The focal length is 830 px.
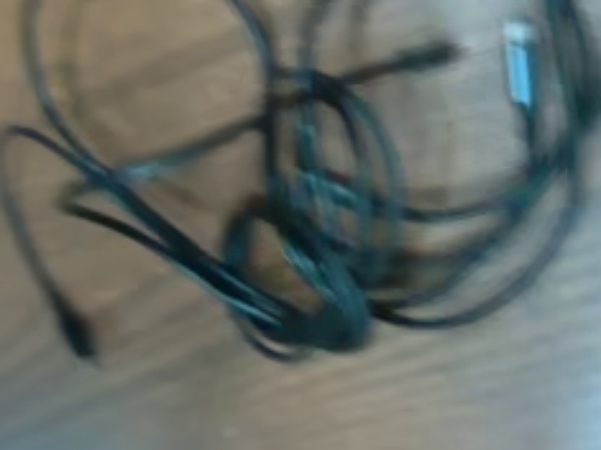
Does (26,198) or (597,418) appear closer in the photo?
(597,418)

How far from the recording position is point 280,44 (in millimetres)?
323

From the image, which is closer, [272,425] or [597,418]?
[597,418]

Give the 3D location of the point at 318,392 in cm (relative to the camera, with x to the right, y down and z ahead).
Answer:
(0.7, 7.2, 37.2)

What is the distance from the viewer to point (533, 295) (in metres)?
0.316

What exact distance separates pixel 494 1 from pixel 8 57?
0.229m

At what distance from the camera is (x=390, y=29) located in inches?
11.95

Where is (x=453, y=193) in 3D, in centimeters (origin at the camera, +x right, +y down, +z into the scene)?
(5.7, -1.3, 31.5)

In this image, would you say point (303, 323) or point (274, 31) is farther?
point (303, 323)

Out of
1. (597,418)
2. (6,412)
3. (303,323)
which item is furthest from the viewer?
(6,412)

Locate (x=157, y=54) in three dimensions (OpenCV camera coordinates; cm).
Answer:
(-6.2, -7.3, 34.9)

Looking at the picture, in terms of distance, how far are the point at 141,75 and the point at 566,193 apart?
0.595ft

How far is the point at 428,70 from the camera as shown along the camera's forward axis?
30.3cm

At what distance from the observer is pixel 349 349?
0.357 metres

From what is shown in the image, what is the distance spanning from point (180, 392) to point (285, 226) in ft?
0.361

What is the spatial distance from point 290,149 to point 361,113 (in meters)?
0.035

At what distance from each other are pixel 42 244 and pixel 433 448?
8.23 inches

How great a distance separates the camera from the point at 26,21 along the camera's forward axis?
373 mm

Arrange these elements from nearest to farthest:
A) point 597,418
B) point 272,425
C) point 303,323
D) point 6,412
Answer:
1. point 597,418
2. point 303,323
3. point 272,425
4. point 6,412

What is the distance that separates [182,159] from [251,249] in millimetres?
49

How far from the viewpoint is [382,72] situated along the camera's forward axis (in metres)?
0.310

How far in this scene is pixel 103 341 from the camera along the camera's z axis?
0.417 meters

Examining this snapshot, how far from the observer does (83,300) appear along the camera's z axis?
1.359ft
